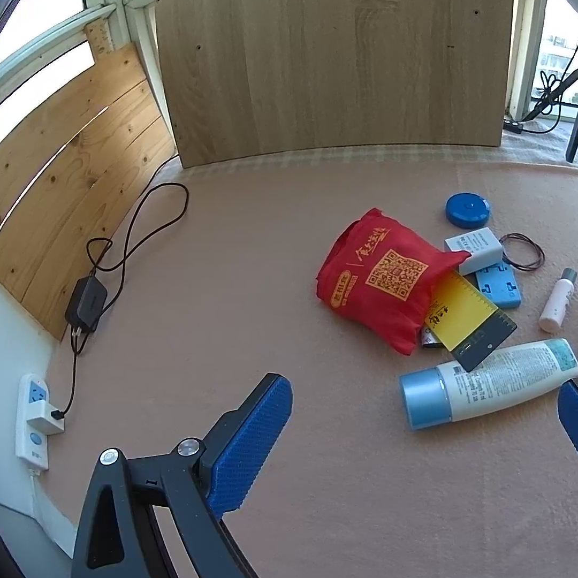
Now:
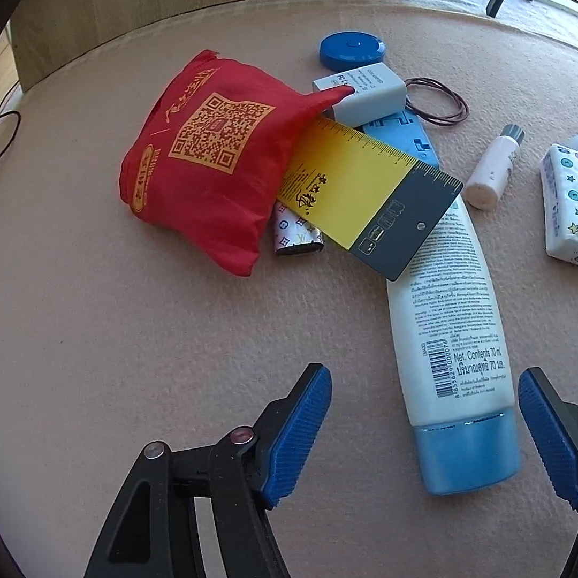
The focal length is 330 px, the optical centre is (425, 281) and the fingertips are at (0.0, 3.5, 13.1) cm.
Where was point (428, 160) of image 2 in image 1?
[514, 297]
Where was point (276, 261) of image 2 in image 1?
[422, 350]
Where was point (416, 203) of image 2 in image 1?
[490, 333]
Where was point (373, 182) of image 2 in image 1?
[472, 316]
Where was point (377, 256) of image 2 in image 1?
[464, 358]
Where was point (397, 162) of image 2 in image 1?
[487, 308]
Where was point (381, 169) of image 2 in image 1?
[478, 310]
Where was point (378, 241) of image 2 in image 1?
[466, 350]
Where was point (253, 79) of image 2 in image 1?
[413, 242]
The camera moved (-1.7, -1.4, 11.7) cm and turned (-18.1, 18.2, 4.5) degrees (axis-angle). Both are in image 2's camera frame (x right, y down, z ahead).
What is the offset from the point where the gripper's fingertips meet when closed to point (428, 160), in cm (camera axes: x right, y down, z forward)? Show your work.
Same point in image 1: (514, 297)
Lens distortion: too large to triangulate
Depth ≈ 17.4 cm
Right of the camera ≈ 0.2 cm
Down from the camera ≈ -6.7 cm
Offset = (right, down, depth) - fingertips = (0.2, -6.7, 17.4) - (0.0, 3.5, 13.1) = (0.2, -10.2, 4.3) cm
If I closed now, would that point be between the fingertips? no
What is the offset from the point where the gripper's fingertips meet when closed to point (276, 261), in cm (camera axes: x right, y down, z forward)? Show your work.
Same point in image 1: (422, 350)
Lens distortion: too large to triangulate
Depth ≈ 14.3 cm
Right of the camera ≈ -7.0 cm
Down from the camera ≈ -0.9 cm
Offset = (right, down, depth) - fingertips = (-7.0, -0.9, 14.3) - (0.0, 3.5, 13.1) = (-7.0, -4.4, 1.2) cm
If I closed now, would that point be between the fingertips? no
